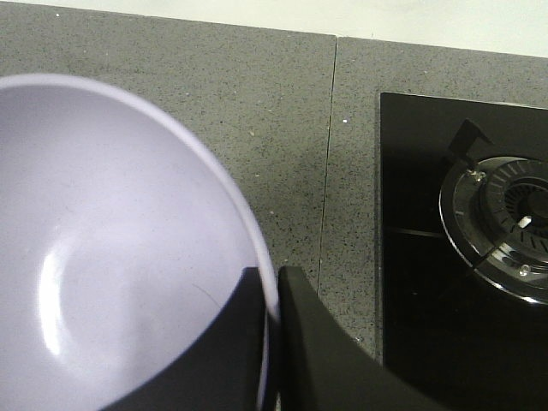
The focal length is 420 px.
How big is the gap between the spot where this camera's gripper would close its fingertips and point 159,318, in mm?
51

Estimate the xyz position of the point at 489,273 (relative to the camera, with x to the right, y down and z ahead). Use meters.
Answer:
(0.200, 0.077, 0.400)

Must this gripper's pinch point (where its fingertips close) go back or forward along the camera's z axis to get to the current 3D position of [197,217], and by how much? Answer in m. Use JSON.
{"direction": "forward", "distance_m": 0.021}

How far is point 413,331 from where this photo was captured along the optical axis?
0.373 m

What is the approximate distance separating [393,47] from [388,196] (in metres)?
0.247

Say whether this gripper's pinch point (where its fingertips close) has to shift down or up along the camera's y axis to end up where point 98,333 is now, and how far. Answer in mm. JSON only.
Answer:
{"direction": "down", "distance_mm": 21}

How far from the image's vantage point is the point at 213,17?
610 mm

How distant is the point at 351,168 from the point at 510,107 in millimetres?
223

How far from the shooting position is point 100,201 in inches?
5.93

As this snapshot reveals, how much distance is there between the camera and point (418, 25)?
1.929 ft

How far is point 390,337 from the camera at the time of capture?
14.59 inches

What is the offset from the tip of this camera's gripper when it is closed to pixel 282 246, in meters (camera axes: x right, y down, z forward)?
(0.008, 0.024, 0.297)

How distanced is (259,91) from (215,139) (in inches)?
3.66

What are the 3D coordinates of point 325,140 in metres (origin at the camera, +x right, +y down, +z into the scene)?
(0.059, -0.059, 0.492)

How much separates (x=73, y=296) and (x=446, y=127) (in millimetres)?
462

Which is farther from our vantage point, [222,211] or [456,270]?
[456,270]

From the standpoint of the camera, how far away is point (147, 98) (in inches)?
20.69

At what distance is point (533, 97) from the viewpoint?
1.772 feet

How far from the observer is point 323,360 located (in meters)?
0.073

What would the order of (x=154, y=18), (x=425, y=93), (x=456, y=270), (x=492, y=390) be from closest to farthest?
(x=492, y=390)
(x=456, y=270)
(x=425, y=93)
(x=154, y=18)

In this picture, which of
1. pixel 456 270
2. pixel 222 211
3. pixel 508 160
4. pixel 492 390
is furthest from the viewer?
pixel 508 160

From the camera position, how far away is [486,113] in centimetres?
51.9

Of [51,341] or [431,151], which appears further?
[431,151]

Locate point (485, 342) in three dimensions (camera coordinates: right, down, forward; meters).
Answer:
(0.181, 0.130, 0.368)

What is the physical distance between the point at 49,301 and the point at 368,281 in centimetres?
30.2

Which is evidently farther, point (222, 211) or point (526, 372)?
point (526, 372)

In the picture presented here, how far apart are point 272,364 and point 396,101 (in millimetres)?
480
